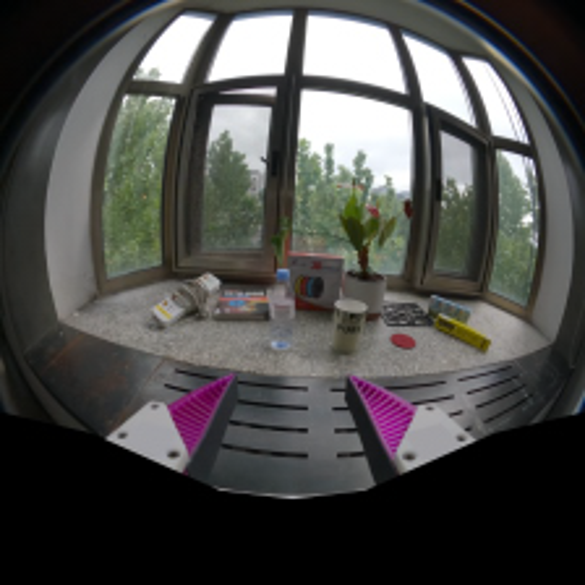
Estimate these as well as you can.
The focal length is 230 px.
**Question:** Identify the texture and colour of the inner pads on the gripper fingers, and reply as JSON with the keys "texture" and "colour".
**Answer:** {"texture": "ridged", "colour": "magenta"}

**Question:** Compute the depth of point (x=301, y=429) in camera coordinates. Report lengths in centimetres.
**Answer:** Around 36.8 cm.

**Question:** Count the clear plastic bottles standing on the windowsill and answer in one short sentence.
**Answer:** There is one clear plastic bottle.

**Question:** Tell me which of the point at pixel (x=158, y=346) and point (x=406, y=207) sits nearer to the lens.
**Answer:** The point at pixel (x=158, y=346).

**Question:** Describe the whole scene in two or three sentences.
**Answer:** A wide speckled windowsill in front of large windows holds a clear bottle, a pale cup, a potted plant, several boxes and other small items. Green trees and an overcast sky are visible outside. In the foreground, two gripper fingers with ridged magenta pads sit above a dark slotted surface.

